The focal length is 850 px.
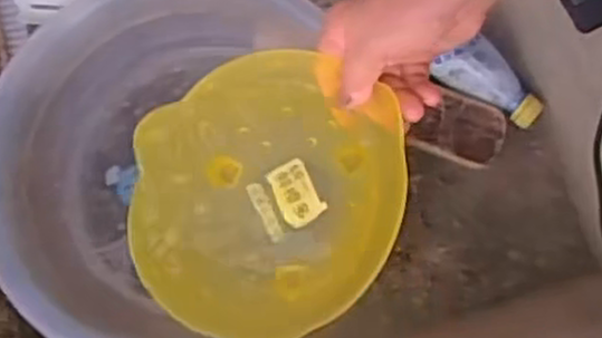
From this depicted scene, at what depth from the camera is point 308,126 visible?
0.586 meters

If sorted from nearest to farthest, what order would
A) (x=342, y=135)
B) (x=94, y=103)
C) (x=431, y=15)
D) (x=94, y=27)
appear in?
(x=431, y=15) < (x=342, y=135) < (x=94, y=27) < (x=94, y=103)

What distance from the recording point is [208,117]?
584mm

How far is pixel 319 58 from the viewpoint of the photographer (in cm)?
56.3

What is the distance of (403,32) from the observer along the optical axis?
1.656 feet

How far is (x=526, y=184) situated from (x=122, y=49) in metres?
0.409

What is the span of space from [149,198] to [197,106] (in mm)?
68

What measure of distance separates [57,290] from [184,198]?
197 mm

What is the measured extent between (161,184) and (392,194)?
0.156 meters

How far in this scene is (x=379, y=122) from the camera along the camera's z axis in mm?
560

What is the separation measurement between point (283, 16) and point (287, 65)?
0.201 m

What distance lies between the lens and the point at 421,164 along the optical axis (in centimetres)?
81.4

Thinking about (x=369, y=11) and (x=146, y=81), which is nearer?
(x=369, y=11)

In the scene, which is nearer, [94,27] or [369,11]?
[369,11]

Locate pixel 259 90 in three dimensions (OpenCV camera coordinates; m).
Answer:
(-0.028, -0.053, 0.581)

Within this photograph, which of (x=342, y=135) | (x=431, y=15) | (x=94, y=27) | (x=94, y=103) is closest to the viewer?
(x=431, y=15)

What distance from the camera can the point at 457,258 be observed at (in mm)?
799

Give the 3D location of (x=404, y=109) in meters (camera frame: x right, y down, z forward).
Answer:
(0.066, -0.037, 0.535)

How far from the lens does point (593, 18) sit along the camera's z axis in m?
0.497

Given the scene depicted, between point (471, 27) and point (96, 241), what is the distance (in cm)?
44.5

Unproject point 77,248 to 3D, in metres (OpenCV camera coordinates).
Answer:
(-0.202, 0.071, 0.800)

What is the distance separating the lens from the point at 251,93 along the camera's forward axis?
0.581 m

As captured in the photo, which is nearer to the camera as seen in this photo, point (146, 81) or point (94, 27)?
point (94, 27)
